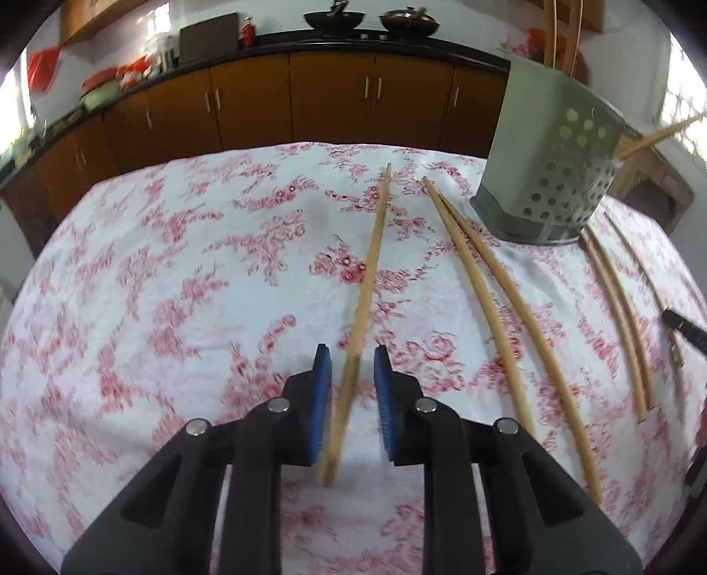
Could you estimate how far the wooden chopstick at (371,261) is from the camera?
=> 17.2 cm
Please give distance of pixel (160,226) from the green perforated holder at (553,155).
=> 31.4 cm
please estimate depth for pixel (158,137)
=> 100.7 cm
In this image, which is closer: the green perforated holder at (553,155) or pixel (160,226)?
=> the green perforated holder at (553,155)
In three-dimensional space, how far apart are the tablecloth at (177,288) and pixel (158,137)?
=> 150.5 cm
I'm trying to tell which is farther from the camera, the tablecloth at (177,288) or pixel (405,92).
=> pixel (405,92)
quick check: pixel (297,193) or pixel (229,113) closer to cam?
=> pixel (297,193)
